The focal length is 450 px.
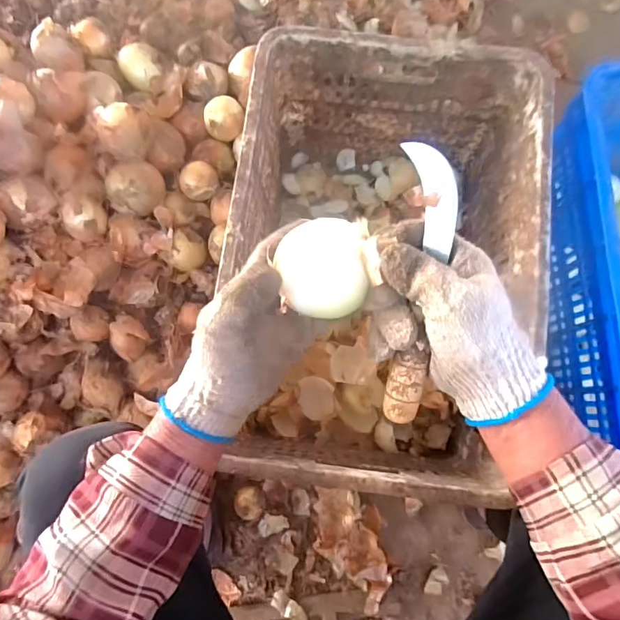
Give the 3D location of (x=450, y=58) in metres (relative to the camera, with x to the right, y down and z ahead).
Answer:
(0.177, -0.315, 0.570)

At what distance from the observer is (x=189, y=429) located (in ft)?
0.984

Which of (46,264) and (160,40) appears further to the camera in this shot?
(160,40)

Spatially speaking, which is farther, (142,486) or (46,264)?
(46,264)

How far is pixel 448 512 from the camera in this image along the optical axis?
71.6 centimetres

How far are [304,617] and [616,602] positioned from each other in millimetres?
552

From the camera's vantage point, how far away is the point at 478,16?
87.8 centimetres

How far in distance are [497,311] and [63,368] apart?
67.1cm

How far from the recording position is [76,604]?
0.256m

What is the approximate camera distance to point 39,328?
650 mm

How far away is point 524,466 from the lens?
0.273m

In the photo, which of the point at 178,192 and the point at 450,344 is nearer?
the point at 450,344

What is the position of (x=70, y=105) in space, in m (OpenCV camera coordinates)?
(-0.353, -0.301, 0.672)

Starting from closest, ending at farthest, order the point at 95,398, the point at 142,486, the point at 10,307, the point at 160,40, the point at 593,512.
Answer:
the point at 593,512, the point at 142,486, the point at 10,307, the point at 95,398, the point at 160,40

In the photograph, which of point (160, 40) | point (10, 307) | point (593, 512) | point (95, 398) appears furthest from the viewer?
point (160, 40)

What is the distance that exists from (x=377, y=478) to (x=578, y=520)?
0.760 ft

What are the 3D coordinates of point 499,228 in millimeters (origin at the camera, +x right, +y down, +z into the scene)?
(254, -109, 608)

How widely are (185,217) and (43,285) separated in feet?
0.720

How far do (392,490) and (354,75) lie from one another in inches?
20.93

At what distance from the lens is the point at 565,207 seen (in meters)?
0.640

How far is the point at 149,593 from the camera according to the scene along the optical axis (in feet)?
0.940

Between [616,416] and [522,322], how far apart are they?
154 mm

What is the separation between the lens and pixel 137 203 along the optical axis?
26.10 inches
